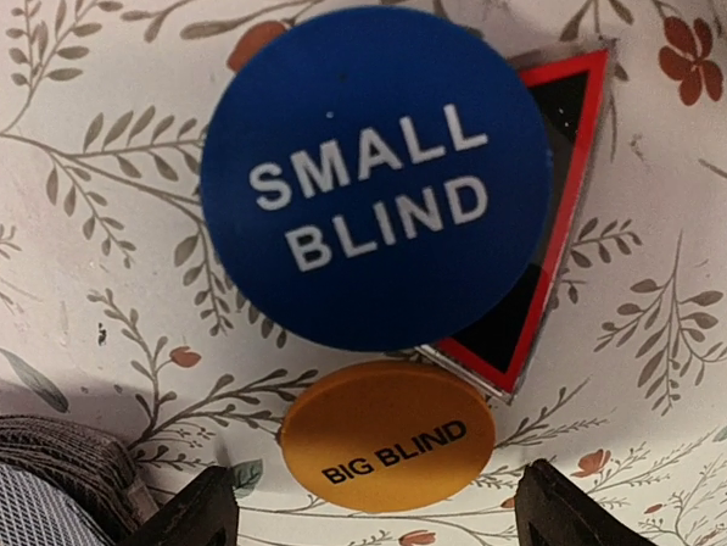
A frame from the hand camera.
Tell me by how much the point at [632, 497] is farther from the camera than the point at [341, 400]. Give it in inches.
1.1
